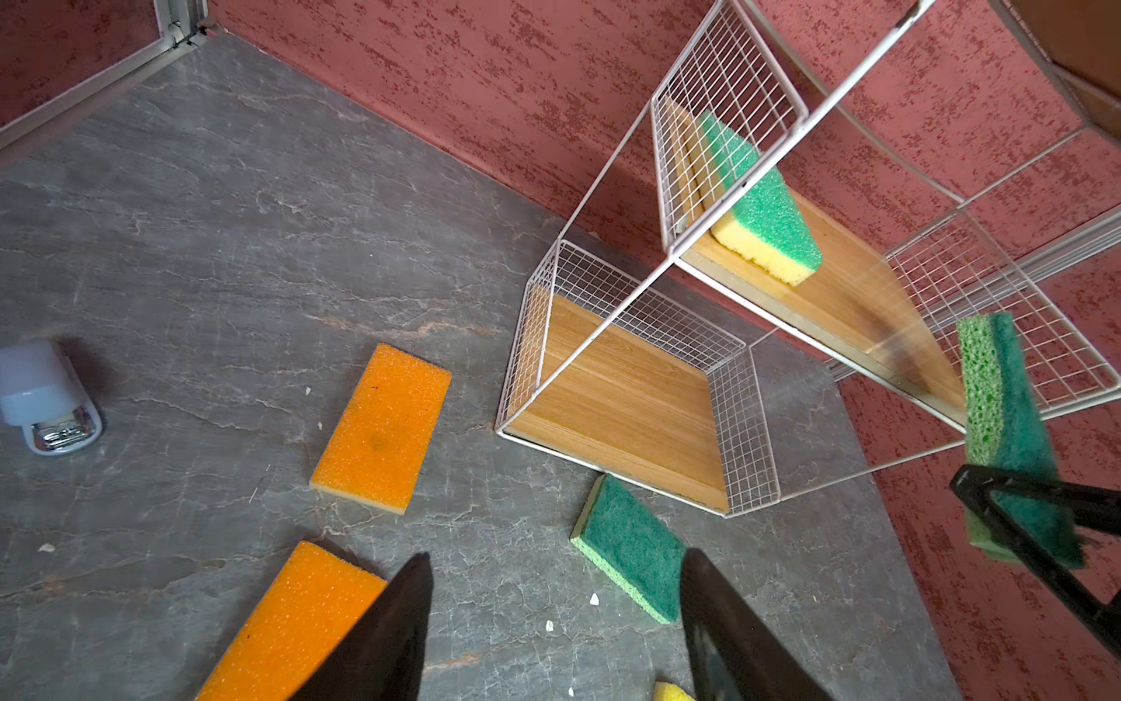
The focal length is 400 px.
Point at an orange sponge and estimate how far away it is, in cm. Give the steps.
Position in the image: (383, 425)
Edges: (356, 501), (418, 358)
Span in pixels = √((418 - 356)² + (501 - 358)²) = 156 px
Actual span ≈ 11.7 cm
Depth = focal length × actual span / span in pixels = 400 × 11.7 / 156 = 30.0 cm
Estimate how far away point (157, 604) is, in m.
0.220
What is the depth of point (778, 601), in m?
0.452
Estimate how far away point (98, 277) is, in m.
0.280
